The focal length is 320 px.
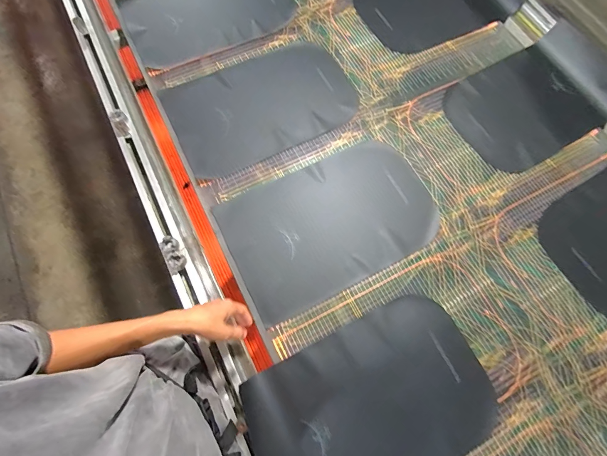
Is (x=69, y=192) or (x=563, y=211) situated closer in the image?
(x=563, y=211)

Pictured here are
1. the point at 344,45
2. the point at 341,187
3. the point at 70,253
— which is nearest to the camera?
the point at 341,187

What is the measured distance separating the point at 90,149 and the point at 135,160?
955 mm

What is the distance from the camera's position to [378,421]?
665 millimetres

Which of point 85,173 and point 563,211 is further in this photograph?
point 85,173

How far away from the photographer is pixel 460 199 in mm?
820

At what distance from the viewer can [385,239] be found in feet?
2.534

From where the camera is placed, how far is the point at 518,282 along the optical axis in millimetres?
745

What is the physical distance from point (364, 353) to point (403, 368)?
0.289 ft

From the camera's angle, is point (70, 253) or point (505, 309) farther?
point (70, 253)

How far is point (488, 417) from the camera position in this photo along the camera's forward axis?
654 millimetres

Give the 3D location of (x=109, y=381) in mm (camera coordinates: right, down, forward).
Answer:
(-226, 178, 373)

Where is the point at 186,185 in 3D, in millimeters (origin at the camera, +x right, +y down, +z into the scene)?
(-381, -137, 1045)

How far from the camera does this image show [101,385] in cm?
35.6

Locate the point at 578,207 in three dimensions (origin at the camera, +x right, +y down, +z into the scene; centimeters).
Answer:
(74.6, -5.5, 87.1)

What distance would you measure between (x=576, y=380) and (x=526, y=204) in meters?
0.408

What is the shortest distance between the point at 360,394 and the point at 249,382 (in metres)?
0.236

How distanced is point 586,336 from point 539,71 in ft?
2.465

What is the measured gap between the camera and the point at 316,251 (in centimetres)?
76.1

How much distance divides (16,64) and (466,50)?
6.458 feet

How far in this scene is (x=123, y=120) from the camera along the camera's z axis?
803 mm

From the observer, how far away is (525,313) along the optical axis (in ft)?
2.373

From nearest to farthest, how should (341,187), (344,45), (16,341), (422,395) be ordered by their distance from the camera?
(16,341) < (422,395) < (341,187) < (344,45)
